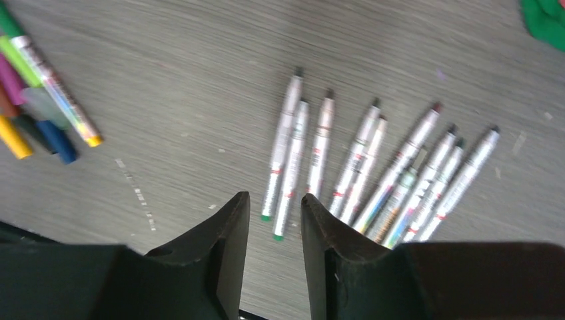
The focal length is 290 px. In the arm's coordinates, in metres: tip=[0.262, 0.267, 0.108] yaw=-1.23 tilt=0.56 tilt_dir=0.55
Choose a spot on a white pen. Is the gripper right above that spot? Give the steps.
White pen: pixel (300, 119)
Going straight down, the gripper lands at: (289, 150)
Gap right in the image ≈ 0.009 m
Gap up in the image ≈ 0.025 m
Image right, in the arm's axes = (cos(yaw), sin(yaw)) = (cos(-1.23), sin(-1.23)) = (0.334, -0.942)
Image up, in the arm's axes = (-sin(yaw), cos(yaw)) = (0.942, 0.334)
Move = gap right × image right + gap up × image up = 0.009 × (0.334, -0.942) + 0.025 × (0.942, 0.334) = (0.027, 0.000) m
New position = tip + move = (0.262, 0.267) + (0.027, 0.000) = (0.289, 0.267) m
Length of the move = √(0.027² + 0.000²) = 0.027 m
Lined up (within 0.02 m)? 0.027 ≥ 0.02, so no
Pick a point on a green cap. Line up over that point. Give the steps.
Green cap: pixel (14, 31)
Going straight down, the gripper lands at: (289, 150)
Gap right in the image ≈ -0.217 m
Gap up in the image ≈ 0.092 m
Image right, in the arm's axes = (cos(yaw), sin(yaw)) = (cos(-1.23), sin(-1.23)) = (0.334, -0.942)
Image up, in the arm's axes = (-sin(yaw), cos(yaw)) = (0.942, 0.334)
Move = gap right × image right + gap up × image up = -0.217 × (0.334, -0.942) + 0.092 × (0.942, 0.334) = (0.014, 0.235) m
New position = tip + move = (0.262, 0.267) + (0.014, 0.235) = (0.276, 0.502) m
Length of the move = √(0.014² + 0.235²) = 0.235 m
Already lined up (within 0.02 m)? 0.235 ≥ 0.02, so no
